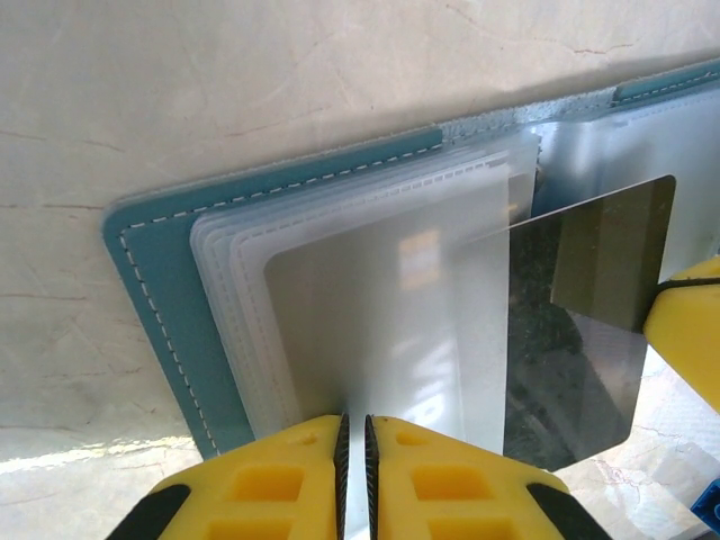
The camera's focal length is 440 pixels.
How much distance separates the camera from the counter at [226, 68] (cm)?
Around 6.3 cm.
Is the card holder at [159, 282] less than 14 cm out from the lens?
Yes.
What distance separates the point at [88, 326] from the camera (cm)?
Around 7.1 cm.
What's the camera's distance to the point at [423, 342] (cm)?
9.0 cm, roughly.
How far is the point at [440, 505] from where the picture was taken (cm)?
I'd estimate 5.8 cm.
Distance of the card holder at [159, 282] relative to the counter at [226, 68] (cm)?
Best guess: 3.4 cm.
